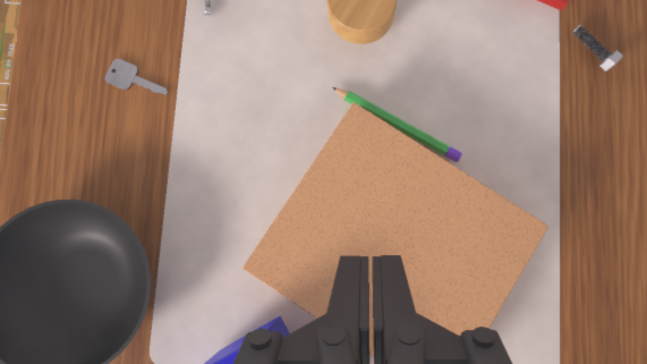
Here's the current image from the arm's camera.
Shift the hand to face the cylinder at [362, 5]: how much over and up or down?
left by 0.5 centimeters and up by 3.8 centimeters
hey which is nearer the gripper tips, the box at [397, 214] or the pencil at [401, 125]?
the box
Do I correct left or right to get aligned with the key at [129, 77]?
left
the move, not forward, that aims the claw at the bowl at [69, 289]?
left by 25.5 centimeters and down by 18.3 centimeters
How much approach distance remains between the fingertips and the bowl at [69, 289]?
22.3 centimeters
